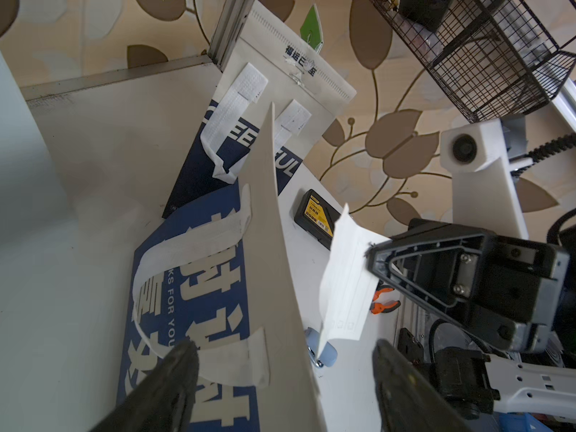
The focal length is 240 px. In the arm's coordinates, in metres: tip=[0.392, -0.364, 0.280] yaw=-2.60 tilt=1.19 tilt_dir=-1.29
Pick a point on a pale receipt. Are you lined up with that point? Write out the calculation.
Pale receipt: pixel (349, 284)
Where the gripper would land if lowered straight down: (202, 376)
Error right in the image ~ 0.074 m
Error up in the image ~ 0.052 m
Image right, in the arm's axes = (cos(yaw), sin(yaw)) = (cos(-2.60), sin(-2.60)) = (-0.857, -0.516)
Image up, in the arm's axes = (-sin(yaw), cos(yaw)) = (0.516, -0.857)
Move = error right * image right + error up * image up = 0.074 * (-0.857, -0.516) + 0.052 * (0.516, -0.857) = (-0.037, -0.083) m
Target = tip + move = (0.392, -0.364) + (-0.037, -0.083) = (0.355, -0.447) m
Distance to move = sqrt((-0.037)**2 + (-0.083)**2) = 0.091 m
Lined up (within 0.02 m)? 0.091 >= 0.02, so no
